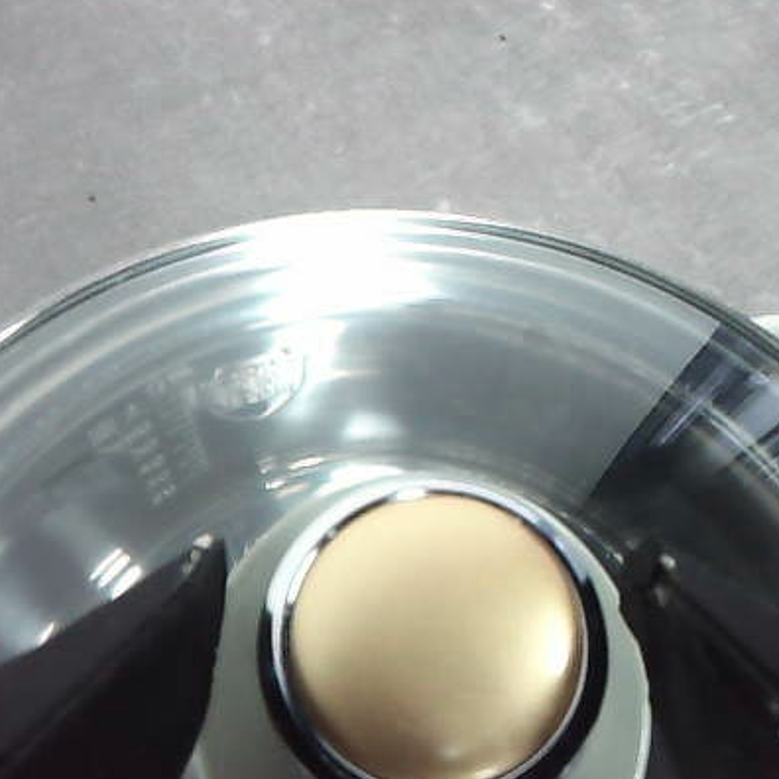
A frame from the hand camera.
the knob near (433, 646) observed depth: 11.5 cm.
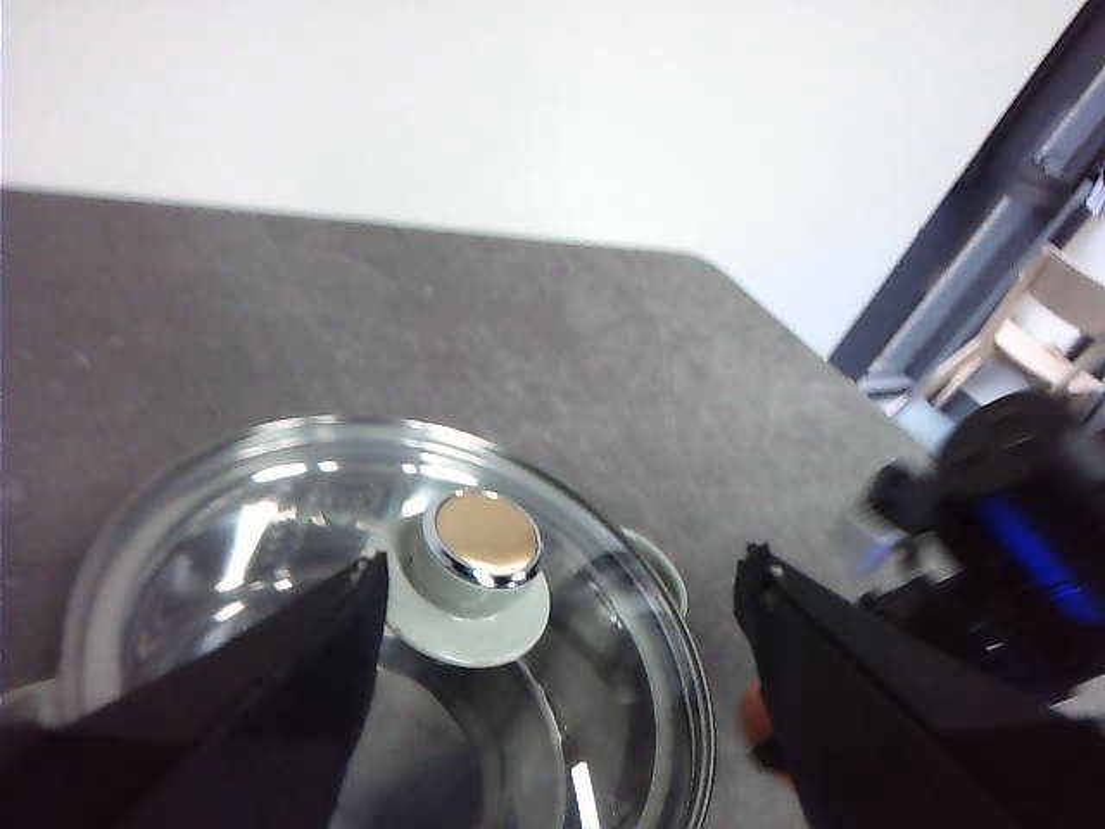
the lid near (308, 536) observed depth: 36.0 cm.
